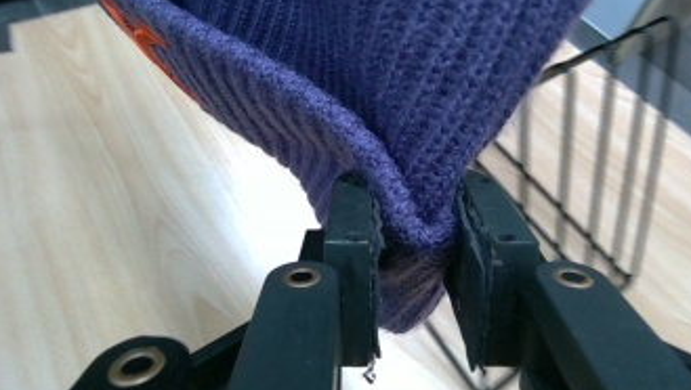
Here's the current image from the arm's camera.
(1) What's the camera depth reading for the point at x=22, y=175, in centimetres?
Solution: Somewhere near 36.3 centimetres.
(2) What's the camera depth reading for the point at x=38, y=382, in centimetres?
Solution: Somewhere near 28.4 centimetres.
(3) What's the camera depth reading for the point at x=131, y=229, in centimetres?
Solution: Somewhere near 34.2 centimetres.
